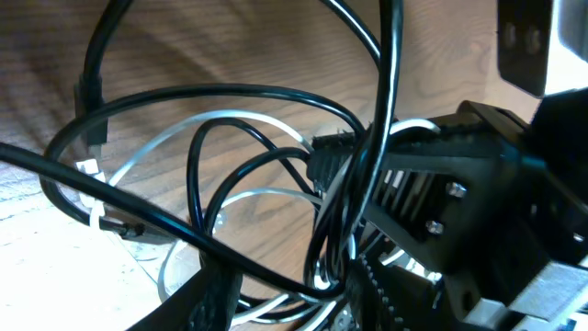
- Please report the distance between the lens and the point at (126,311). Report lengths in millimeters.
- 180mm
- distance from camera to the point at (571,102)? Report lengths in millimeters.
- 112mm
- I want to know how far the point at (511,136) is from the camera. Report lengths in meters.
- 0.117m
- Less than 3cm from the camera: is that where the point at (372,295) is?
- no
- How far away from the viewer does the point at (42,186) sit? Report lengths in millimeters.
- 131mm
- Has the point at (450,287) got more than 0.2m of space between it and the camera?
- no
